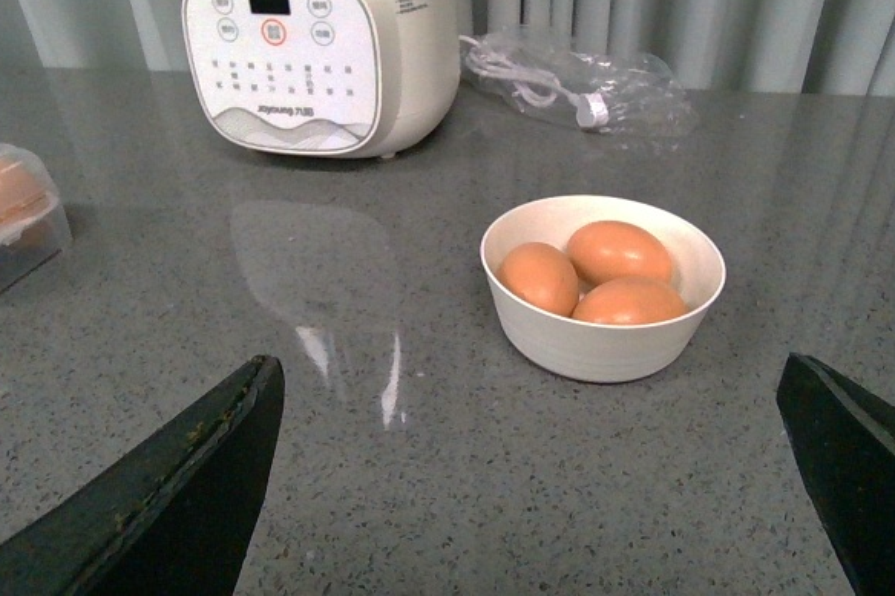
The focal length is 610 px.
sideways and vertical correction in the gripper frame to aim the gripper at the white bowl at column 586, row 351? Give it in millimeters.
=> right by 43 / down by 109
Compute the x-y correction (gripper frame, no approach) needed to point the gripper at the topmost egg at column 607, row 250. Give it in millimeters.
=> right by 64 / down by 98
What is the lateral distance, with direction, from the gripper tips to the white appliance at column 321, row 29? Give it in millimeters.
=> left by 113
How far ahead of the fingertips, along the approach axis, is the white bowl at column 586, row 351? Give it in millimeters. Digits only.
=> 132
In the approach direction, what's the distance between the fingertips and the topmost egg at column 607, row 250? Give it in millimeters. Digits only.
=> 199
